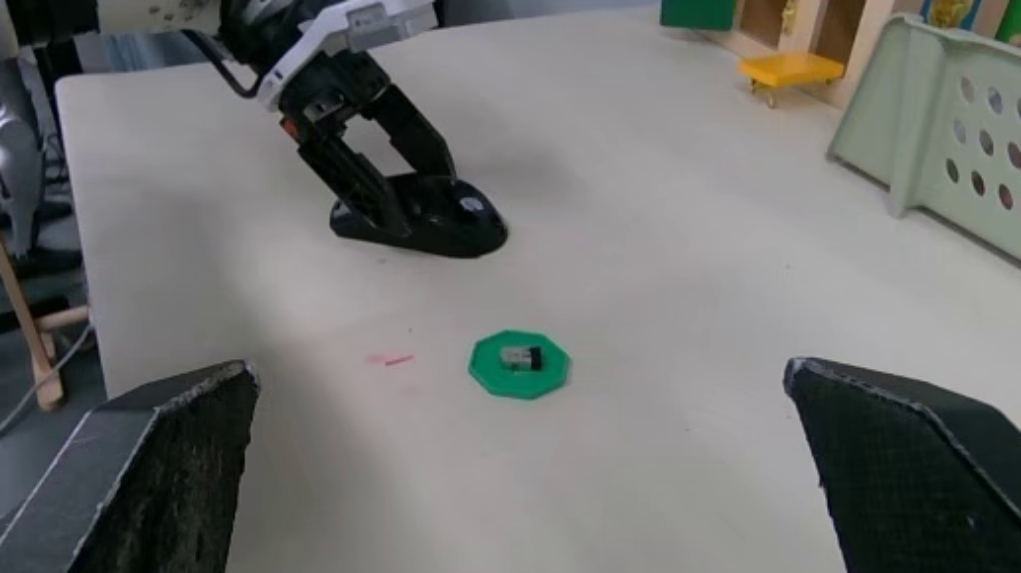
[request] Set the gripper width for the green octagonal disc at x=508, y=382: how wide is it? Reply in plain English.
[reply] roughly 4.7 cm
